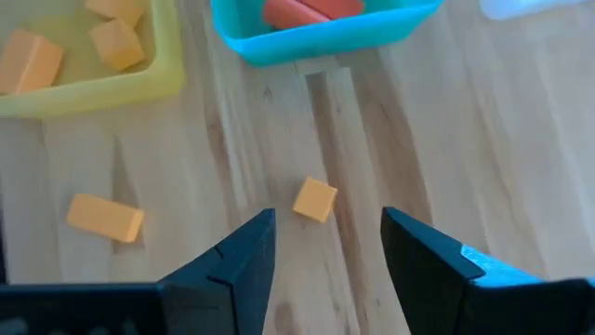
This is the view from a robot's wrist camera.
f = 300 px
How much reach is still needed along the approach axis to get level with the small orange cube? Tell me briefly.
Looks like 13.3 cm.
